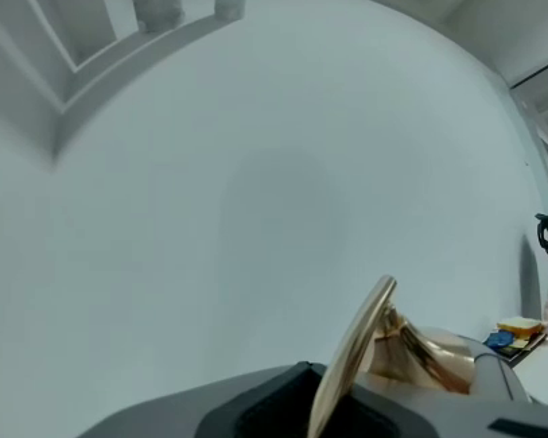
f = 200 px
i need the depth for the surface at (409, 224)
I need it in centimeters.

approximately 44.1 centimeters

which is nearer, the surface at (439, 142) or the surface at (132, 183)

the surface at (132, 183)

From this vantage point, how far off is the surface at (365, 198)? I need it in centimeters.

approximately 43.6 centimeters

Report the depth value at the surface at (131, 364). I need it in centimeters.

approximately 27.5 centimeters

